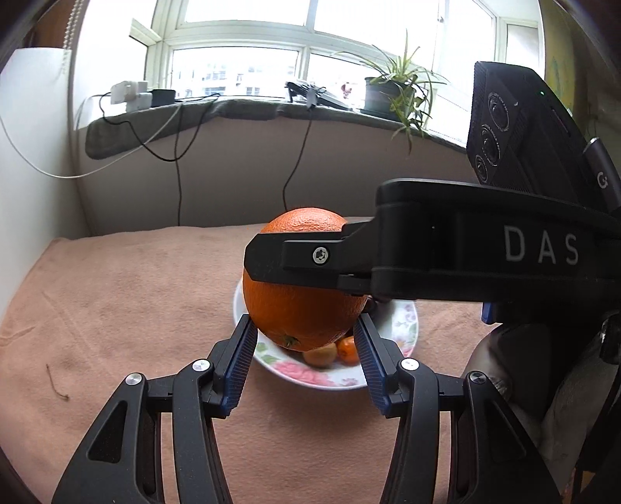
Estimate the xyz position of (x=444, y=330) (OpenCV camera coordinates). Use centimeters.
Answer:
(16.3, 8.6, 23.7)

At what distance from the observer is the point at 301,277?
0.250 feet

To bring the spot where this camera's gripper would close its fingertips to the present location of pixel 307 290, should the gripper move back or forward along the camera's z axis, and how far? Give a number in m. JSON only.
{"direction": "back", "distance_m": 0.036}

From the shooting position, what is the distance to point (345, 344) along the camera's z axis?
191mm

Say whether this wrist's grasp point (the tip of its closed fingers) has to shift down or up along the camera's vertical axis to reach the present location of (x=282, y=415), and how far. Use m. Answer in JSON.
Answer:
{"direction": "down", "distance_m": 0.087}

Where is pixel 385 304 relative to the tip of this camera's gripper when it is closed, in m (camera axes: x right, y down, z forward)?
(0.087, 0.016, 0.116)

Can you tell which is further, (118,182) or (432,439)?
(118,182)

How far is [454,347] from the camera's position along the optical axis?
216 millimetres

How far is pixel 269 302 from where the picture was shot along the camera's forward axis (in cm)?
9.9

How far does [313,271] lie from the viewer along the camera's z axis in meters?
0.072

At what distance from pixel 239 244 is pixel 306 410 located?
236 millimetres

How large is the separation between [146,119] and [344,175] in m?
0.446

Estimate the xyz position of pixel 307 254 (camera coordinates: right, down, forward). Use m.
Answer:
(0.000, -0.001, 0.071)

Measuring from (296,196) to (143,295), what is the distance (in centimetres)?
37.6

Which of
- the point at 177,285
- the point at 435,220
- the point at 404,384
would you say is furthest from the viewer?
the point at 177,285

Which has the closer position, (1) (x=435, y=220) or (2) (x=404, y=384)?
(1) (x=435, y=220)

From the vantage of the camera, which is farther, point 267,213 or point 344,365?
point 267,213

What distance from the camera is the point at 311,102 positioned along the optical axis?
41.0cm

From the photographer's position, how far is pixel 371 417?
0.157 m

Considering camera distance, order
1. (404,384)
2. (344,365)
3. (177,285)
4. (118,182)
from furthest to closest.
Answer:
(118,182) > (177,285) > (344,365) > (404,384)

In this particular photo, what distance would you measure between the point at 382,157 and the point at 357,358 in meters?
0.494

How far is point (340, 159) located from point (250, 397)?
484 millimetres

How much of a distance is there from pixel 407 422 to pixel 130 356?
23.0cm

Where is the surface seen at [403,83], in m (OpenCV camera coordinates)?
(0.219, -0.392, 0.399)

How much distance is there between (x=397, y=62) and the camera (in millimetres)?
466

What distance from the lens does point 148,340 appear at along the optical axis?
185 millimetres

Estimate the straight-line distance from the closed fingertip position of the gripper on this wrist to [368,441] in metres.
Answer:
0.118
